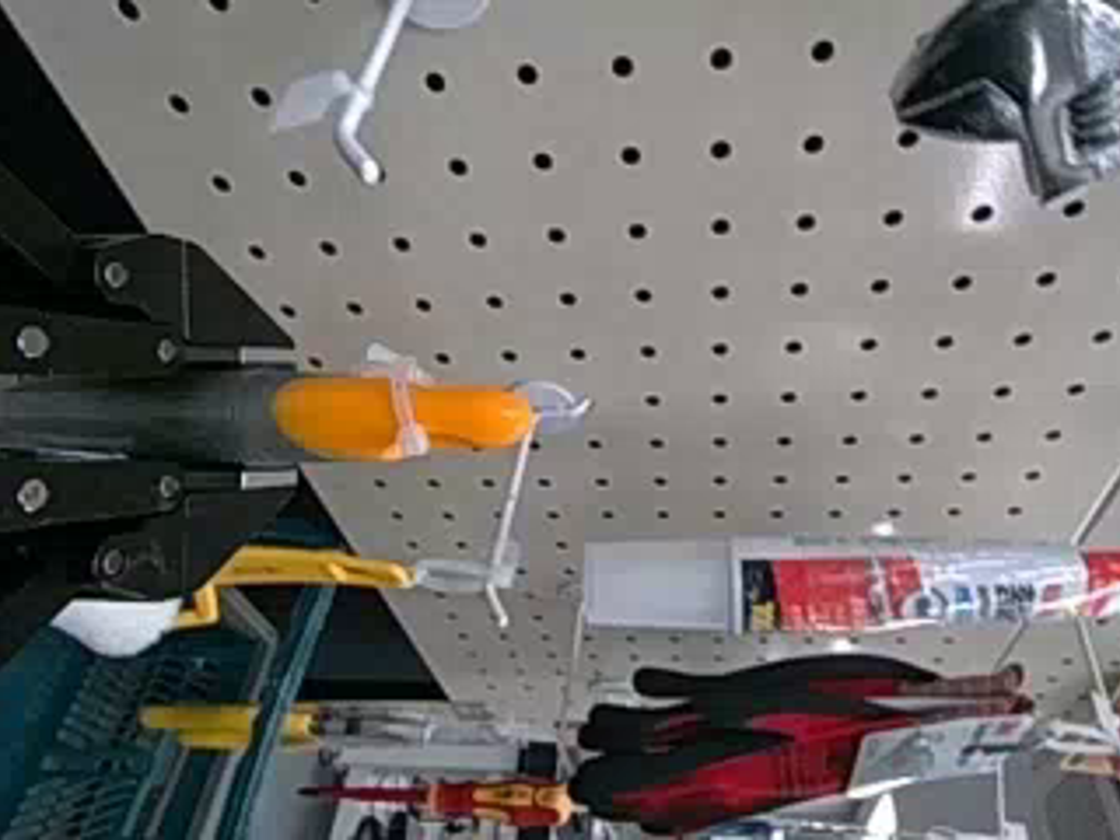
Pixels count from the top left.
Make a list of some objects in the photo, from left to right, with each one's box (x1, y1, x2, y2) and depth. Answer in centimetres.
- yellow handled tool: [140, 704, 318, 752]; 41.4 cm
- yellow handled tool: [175, 546, 416, 630]; 29.8 cm
- white pegboard hook: [273, 0, 486, 186]; 15.7 cm
- white pegboard hook: [483, 382, 592, 630]; 33.4 cm
- red and black glove: [570, 654, 1026, 833]; 35.6 cm

